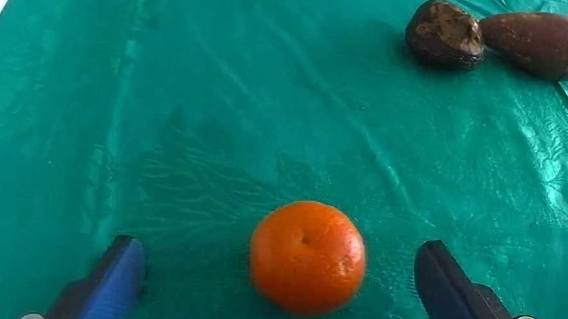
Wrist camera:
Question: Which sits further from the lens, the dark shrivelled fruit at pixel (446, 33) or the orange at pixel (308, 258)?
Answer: That would be the dark shrivelled fruit.

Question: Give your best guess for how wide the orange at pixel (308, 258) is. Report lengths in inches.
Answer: 1.3 in wide.

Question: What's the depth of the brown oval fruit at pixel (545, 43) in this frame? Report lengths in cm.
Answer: It's roughly 17.4 cm from the lens.

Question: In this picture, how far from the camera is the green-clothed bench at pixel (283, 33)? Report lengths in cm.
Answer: About 18.9 cm from the camera.

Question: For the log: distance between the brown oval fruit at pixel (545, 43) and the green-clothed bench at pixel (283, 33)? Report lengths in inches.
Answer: About 5.6 in apart.

